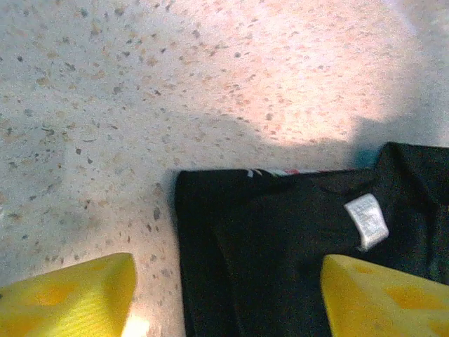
Q1. Which gripper side, left or right, should face away from the white tag at pixel <363, 210> for a sideways push, as the camera sees it?
A1. Left

Q2. Which direction in the picture, right or left, would the white tag at pixel <363, 210> travel if it were pushed directly toward the gripper?
A2. Left

